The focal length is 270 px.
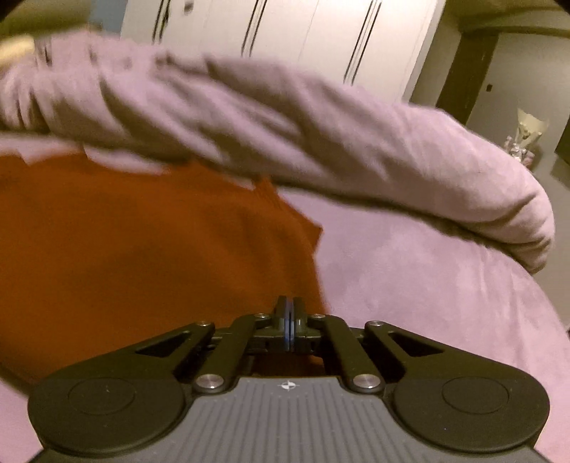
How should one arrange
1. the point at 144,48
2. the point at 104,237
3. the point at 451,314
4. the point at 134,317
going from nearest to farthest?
the point at 134,317
the point at 104,237
the point at 451,314
the point at 144,48

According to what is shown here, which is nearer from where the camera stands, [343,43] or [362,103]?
[362,103]

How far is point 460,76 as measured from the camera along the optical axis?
2.418m

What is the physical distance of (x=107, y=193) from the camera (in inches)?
8.63

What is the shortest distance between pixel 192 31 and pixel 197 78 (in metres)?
1.902

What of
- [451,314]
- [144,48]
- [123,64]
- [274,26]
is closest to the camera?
[451,314]

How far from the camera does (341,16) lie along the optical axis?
138.8 cm

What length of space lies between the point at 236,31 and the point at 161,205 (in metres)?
2.028

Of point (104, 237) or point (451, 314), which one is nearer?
point (104, 237)

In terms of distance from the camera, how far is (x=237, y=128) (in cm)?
30.1

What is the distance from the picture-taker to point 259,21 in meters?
1.454

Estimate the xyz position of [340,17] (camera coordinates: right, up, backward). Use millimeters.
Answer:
(373, 1638, -1391)

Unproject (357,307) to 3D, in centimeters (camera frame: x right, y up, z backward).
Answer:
(5.5, -5.3, -20.5)

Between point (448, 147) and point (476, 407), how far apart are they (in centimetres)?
37.2

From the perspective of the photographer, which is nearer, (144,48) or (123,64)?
(123,64)

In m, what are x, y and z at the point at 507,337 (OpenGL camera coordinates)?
(0.248, -0.108, -0.211)

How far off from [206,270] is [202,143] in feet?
0.666

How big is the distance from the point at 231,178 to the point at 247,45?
189.9cm

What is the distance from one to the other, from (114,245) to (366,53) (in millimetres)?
2087

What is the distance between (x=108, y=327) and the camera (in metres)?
0.124

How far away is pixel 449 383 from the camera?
5.0cm

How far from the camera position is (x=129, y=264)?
16.0 cm

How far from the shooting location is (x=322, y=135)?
0.301 m
